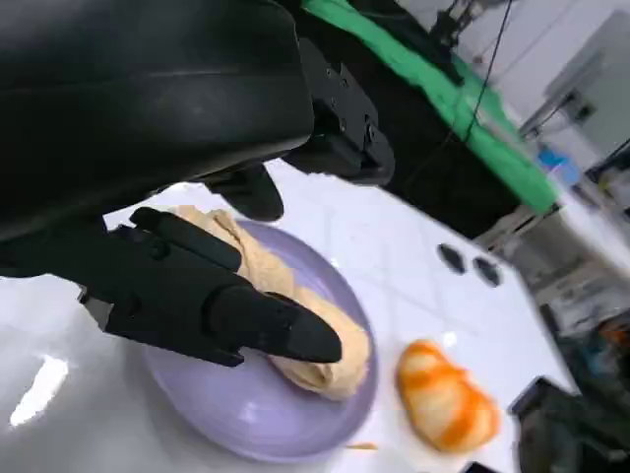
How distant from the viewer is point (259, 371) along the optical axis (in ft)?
0.923

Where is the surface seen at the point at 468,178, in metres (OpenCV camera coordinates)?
(0.336, -0.135, 0.879)

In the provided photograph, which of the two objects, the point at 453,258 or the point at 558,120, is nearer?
the point at 453,258

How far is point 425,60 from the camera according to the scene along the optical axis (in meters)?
0.982

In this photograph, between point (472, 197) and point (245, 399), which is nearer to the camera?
point (245, 399)

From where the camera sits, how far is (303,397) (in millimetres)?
286

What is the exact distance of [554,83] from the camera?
4.279 feet

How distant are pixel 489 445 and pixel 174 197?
14.85 inches

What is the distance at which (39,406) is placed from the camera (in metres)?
0.202

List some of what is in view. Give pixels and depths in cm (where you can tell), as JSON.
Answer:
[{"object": "beige twisted towel", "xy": [351, 345]}, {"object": "lilac plate", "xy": [247, 423], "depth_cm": 25.1}]

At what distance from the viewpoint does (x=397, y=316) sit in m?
0.416

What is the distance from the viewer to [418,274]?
499 millimetres

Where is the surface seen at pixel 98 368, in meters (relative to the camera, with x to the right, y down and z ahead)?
(-0.132, 0.078, 0.229)

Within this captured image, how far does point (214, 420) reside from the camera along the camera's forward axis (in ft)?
0.779

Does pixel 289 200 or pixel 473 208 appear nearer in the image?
pixel 289 200

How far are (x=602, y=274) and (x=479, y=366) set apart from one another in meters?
0.770

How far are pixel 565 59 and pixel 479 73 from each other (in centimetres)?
57.2

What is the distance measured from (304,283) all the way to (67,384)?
0.198m
